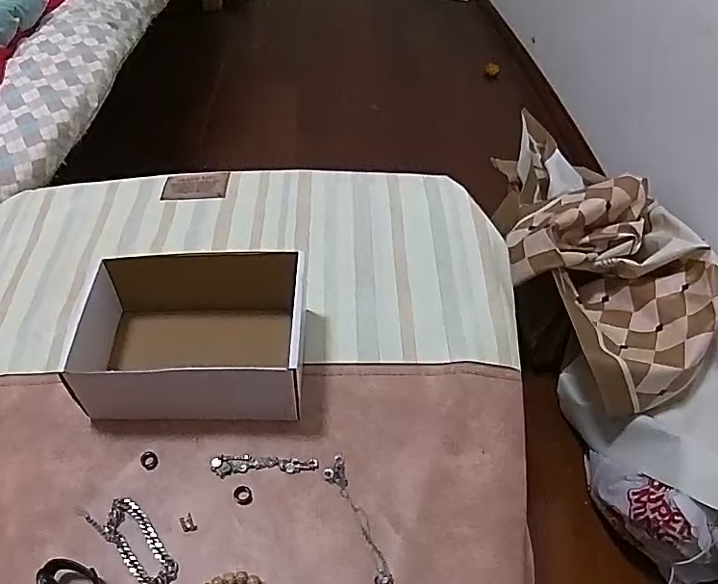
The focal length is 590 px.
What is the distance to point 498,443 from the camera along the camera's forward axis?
45.8cm

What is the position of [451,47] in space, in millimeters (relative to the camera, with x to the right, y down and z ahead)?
(318, -920, 2045)

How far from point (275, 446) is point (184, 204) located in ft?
1.067

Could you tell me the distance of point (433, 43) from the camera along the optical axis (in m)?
2.057

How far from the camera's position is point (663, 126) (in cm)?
111.2

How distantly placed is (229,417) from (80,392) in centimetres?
12.5

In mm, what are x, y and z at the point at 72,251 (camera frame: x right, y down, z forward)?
(-310, -59, 597)

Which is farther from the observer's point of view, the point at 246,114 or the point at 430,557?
the point at 246,114

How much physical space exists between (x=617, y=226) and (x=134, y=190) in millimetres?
727

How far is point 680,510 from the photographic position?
0.678m

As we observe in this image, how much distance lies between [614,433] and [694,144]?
0.603 metres

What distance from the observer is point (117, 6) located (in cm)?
112.9

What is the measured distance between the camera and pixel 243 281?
51.5 centimetres

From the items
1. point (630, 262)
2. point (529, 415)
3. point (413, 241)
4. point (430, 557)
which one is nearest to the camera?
point (430, 557)

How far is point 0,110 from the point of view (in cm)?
78.4

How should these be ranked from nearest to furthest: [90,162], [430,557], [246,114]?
[430,557] < [90,162] < [246,114]

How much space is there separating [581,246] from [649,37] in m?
0.627

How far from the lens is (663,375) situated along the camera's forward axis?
2.553ft

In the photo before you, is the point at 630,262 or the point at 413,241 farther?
the point at 630,262

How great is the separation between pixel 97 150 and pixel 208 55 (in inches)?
24.43

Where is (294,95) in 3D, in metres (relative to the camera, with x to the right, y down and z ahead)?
(-0.194, -0.604, 1.730)

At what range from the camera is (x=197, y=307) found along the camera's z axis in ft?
1.766

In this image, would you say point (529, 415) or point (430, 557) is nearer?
point (430, 557)
